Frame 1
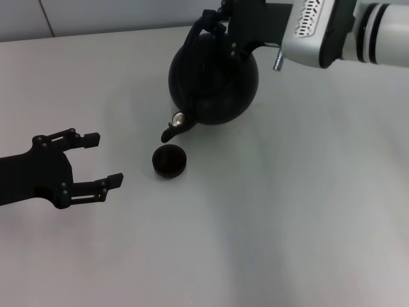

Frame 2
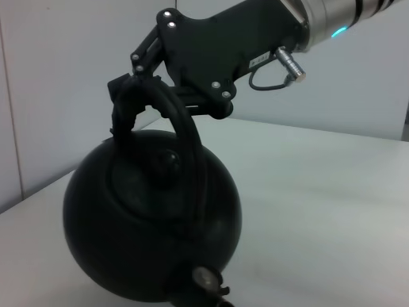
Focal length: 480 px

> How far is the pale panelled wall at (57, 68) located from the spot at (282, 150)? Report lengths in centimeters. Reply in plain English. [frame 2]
roughly 34.5 centimetres
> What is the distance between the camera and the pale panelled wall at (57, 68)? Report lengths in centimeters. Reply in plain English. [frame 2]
Close to 59.7 centimetres.
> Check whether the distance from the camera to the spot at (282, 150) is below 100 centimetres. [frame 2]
Yes
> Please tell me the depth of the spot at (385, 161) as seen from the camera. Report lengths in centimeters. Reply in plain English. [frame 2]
Estimated at 69.9 centimetres.
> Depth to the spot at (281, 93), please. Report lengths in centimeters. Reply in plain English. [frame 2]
Close to 84.5 centimetres.
